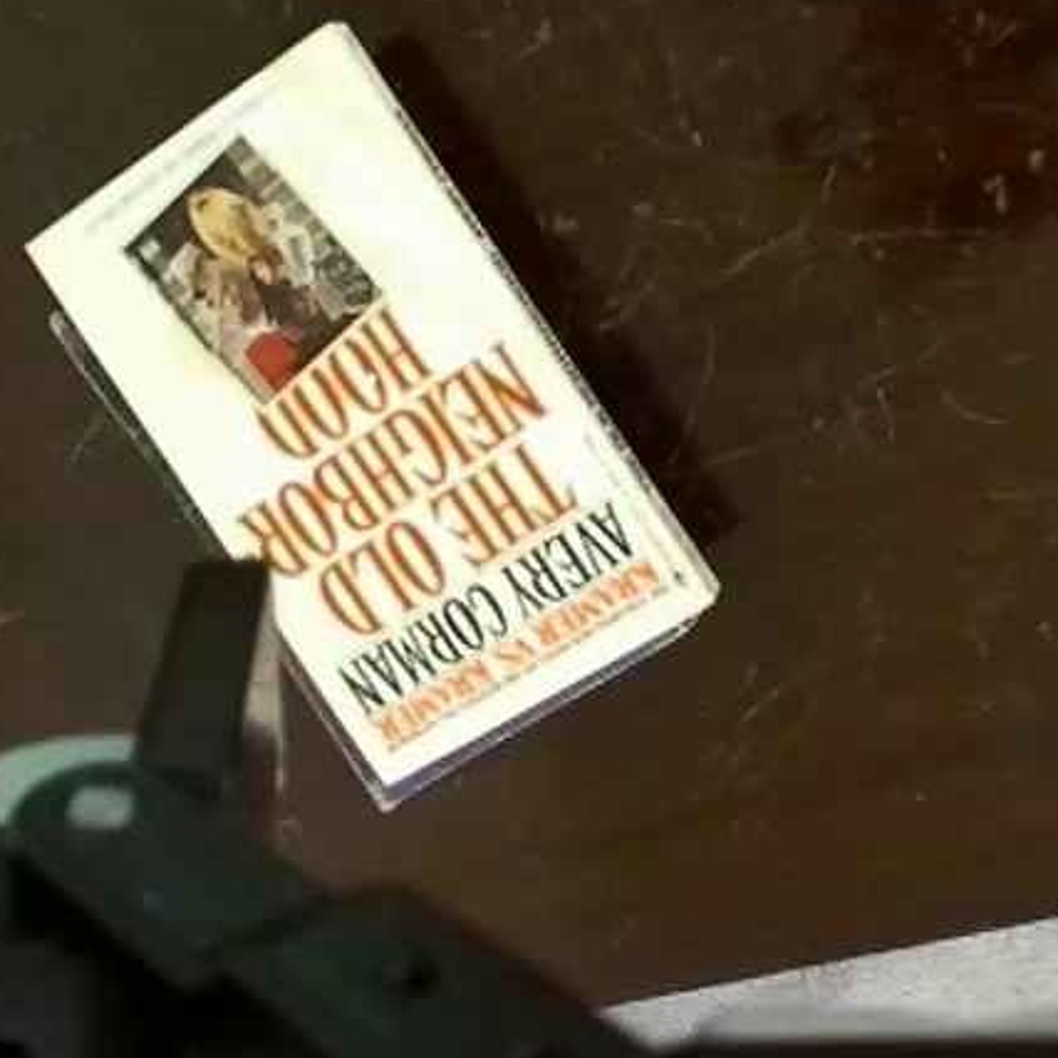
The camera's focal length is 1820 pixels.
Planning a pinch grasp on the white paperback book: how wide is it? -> Just about 10.9 centimeters.
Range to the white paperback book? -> The white paperback book sits about 48.4 centimeters away.
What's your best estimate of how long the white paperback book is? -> Probably 18.2 centimeters.
